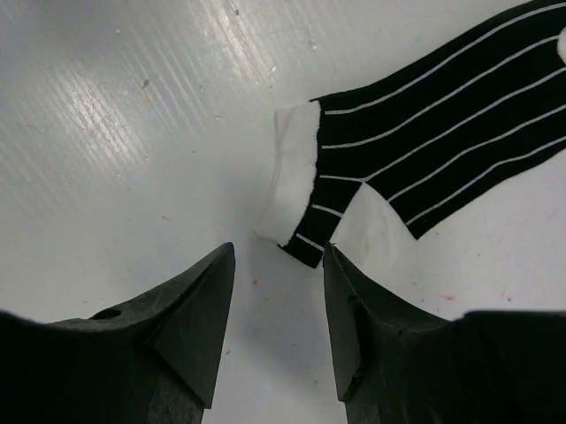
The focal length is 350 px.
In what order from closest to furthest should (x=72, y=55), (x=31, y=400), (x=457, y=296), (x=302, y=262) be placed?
1. (x=31, y=400)
2. (x=72, y=55)
3. (x=302, y=262)
4. (x=457, y=296)

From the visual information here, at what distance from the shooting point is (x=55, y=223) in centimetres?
15.8

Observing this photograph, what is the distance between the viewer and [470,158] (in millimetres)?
181

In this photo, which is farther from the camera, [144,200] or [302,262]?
[302,262]

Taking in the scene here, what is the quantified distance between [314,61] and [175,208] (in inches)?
3.79

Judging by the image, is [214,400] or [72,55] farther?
[214,400]

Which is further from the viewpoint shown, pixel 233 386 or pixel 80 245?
pixel 233 386

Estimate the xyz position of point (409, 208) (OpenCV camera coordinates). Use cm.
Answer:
(6.4, -0.1, 18.5)

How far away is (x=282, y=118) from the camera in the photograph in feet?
0.54

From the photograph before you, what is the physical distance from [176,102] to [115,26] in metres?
0.04

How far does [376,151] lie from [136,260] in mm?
129

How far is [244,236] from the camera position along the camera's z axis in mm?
175

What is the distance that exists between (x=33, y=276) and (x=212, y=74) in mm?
126

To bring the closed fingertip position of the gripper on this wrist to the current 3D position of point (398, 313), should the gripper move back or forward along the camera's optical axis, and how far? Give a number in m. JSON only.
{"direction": "back", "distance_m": 0.072}

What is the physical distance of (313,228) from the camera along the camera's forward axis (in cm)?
17.7

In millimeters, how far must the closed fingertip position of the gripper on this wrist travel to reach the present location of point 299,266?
38

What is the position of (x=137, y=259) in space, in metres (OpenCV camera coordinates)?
(-0.074, 0.024, 0.169)

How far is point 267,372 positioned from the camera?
19.5 centimetres

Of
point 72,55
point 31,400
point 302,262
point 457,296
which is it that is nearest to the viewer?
point 31,400

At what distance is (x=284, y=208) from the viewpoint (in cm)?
17.6

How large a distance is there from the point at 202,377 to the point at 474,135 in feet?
0.55

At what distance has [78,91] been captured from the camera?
0.487 feet

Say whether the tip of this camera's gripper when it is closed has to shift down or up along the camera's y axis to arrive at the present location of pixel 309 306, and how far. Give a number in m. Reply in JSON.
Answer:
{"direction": "down", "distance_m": 0.035}

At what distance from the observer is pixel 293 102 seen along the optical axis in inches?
6.53

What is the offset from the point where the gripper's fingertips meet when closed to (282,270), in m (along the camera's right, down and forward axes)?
(0.001, 0.013, 0.034)

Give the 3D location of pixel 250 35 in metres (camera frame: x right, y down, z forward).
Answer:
(-0.018, -0.079, 0.156)

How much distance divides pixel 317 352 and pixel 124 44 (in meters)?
0.18
